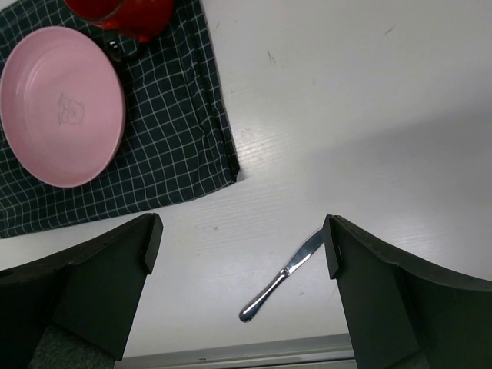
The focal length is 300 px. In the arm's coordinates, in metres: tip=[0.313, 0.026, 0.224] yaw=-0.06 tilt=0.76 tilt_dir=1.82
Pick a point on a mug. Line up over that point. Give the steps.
Mug: pixel (139, 19)
Spot straight below the gripper: (298, 173)
Offset right in the image ≈ -0.159 m
Offset up in the image ≈ 0.160 m
Image right, in the arm's axes = (cos(yaw), sin(yaw)) = (cos(-0.06), sin(-0.06)) = (0.998, -0.060)
Image up, in the arm's axes = (-sin(yaw), cos(yaw)) = (0.060, 0.998)
Move = offset right × image right + offset up × image up = -0.159 × (0.998, -0.060) + 0.160 × (0.060, 0.998) = (-0.149, 0.169) m
Target = tip + move = (0.313, 0.026) + (-0.149, 0.169) = (0.164, 0.195) m
Length of the move = √((-0.149)² + 0.169²) = 0.225 m
Lined up to begin with (within 0.02 m)? 0.225 ≥ 0.02, so no
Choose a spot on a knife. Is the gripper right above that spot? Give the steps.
Knife: pixel (315, 241)
Spot straight below the gripper: (298, 173)
Offset right in the image ≈ 0.021 m
Offset up in the image ≈ -0.081 m
Image right, in the arm's axes = (cos(yaw), sin(yaw)) = (cos(-0.06), sin(-0.06)) = (0.998, -0.060)
Image up, in the arm's axes = (-sin(yaw), cos(yaw)) = (0.060, 0.998)
Move = offset right × image right + offset up × image up = 0.021 × (0.998, -0.060) + (-0.081) × (0.060, 0.998) = (0.016, -0.082) m
Target = tip + move = (0.313, 0.026) + (0.016, -0.082) = (0.329, -0.056) m
Length of the move = √(0.016² + (-0.082)²) = 0.084 m
Lined up (within 0.02 m)? 0.084 ≥ 0.02, so no
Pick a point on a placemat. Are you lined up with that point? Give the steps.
Placemat: pixel (174, 157)
Spot straight below the gripper: (298, 173)
Offset right in the image ≈ -0.152 m
Offset up in the image ≈ 0.014 m
Image right, in the arm's axes = (cos(yaw), sin(yaw)) = (cos(-0.06), sin(-0.06)) = (0.998, -0.060)
Image up, in the arm's axes = (-sin(yaw), cos(yaw)) = (0.060, 0.998)
Move = offset right × image right + offset up × image up = -0.152 × (0.998, -0.060) + 0.014 × (0.060, 0.998) = (-0.151, 0.023) m
Target = tip + move = (0.313, 0.026) + (-0.151, 0.023) = (0.162, 0.049) m
Length of the move = √((-0.151)² + 0.023²) = 0.153 m
Lined up (within 0.02 m)? 0.153 ≥ 0.02, so no
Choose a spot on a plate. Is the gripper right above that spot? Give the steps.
Plate: pixel (62, 100)
Spot straight below the gripper: (298, 173)
Offset right in the image ≈ -0.316 m
Offset up in the image ≈ 0.088 m
Image right, in the arm's axes = (cos(yaw), sin(yaw)) = (cos(-0.06), sin(-0.06)) = (0.998, -0.060)
Image up, in the arm's axes = (-sin(yaw), cos(yaw)) = (0.060, 0.998)
Move = offset right × image right + offset up × image up = -0.316 × (0.998, -0.060) + 0.088 × (0.060, 0.998) = (-0.310, 0.107) m
Target = tip + move = (0.313, 0.026) + (-0.310, 0.107) = (0.003, 0.133) m
Length of the move = √((-0.310)² + 0.107²) = 0.328 m
Lined up (within 0.02 m)? 0.328 ≥ 0.02, so no
